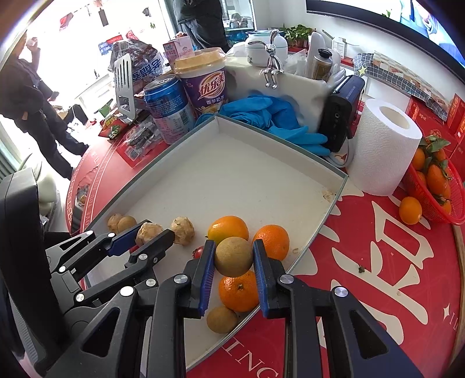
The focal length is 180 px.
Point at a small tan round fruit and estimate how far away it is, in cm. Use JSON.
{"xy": [233, 253], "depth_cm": 10.5}
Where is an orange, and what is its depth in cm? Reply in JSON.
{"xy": [275, 238], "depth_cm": 14.3}
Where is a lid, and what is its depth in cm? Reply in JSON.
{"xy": [205, 57], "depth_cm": 18.9}
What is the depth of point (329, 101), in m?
0.176
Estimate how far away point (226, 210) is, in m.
0.201
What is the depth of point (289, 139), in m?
0.203
